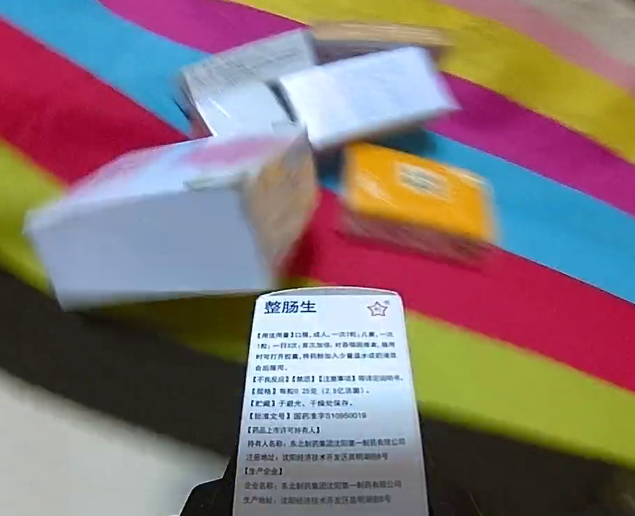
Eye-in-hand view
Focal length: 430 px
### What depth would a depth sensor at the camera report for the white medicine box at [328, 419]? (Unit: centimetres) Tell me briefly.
Somewhere near 8.9 centimeters.

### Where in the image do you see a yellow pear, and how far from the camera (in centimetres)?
I don't see the yellow pear anywhere in the frame.

